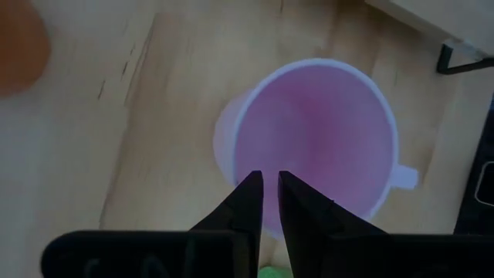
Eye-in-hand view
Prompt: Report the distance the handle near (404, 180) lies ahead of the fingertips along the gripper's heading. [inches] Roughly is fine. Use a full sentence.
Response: The remaining forward travel before the fingers are even with the handle near (404, 180) is 5 inches.

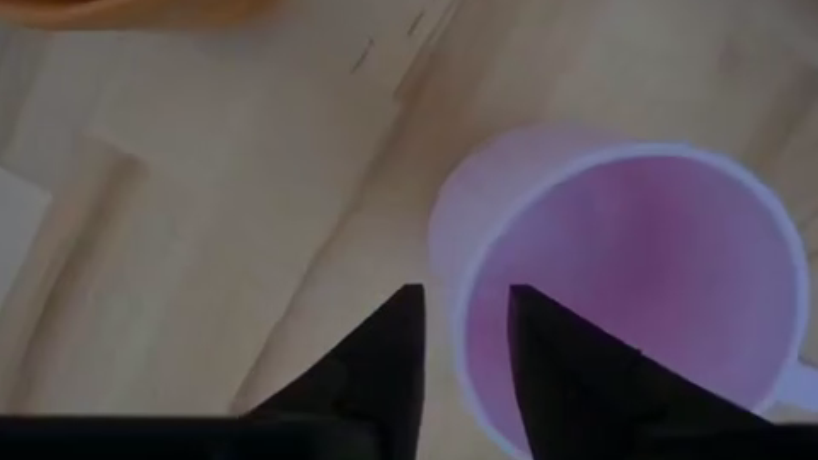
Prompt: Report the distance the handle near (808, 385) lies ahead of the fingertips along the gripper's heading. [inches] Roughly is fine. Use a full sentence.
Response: The remaining forward travel before the fingers are even with the handle near (808, 385) is 4 inches.

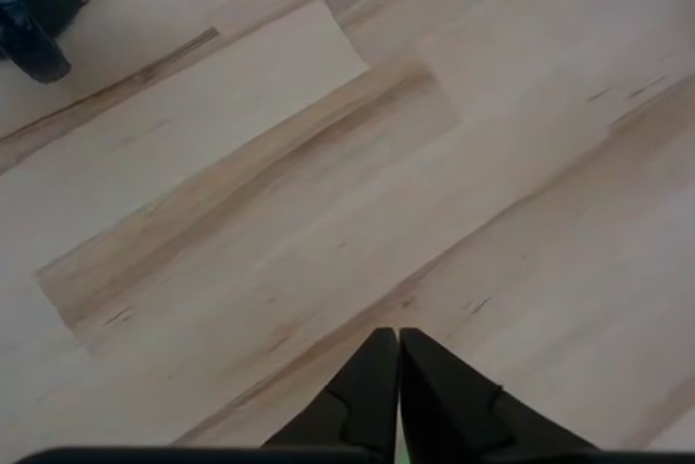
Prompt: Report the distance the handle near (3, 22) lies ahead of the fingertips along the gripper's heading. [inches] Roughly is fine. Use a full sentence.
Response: The remaining forward travel before the fingers are even with the handle near (3, 22) is 3 inches.

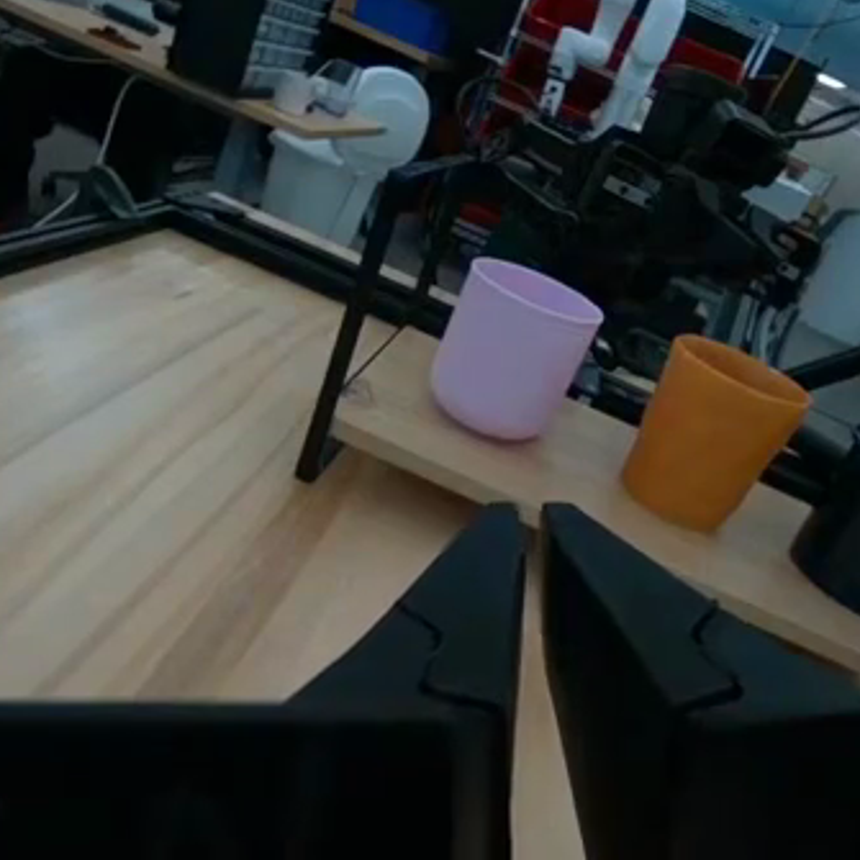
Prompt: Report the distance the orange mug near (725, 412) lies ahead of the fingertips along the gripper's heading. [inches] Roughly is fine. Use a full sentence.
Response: The remaining forward travel before the fingers are even with the orange mug near (725, 412) is 14 inches.

